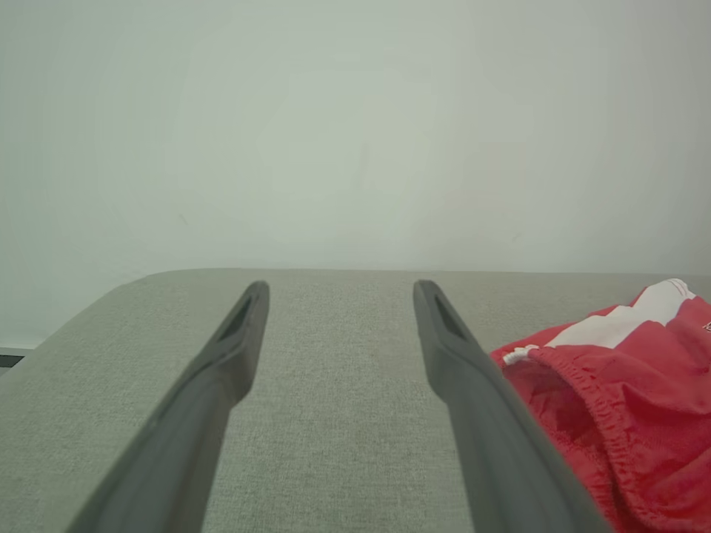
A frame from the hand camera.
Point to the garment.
x=676, y=399

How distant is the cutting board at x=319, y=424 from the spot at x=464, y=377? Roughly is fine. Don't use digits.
cutting board not found

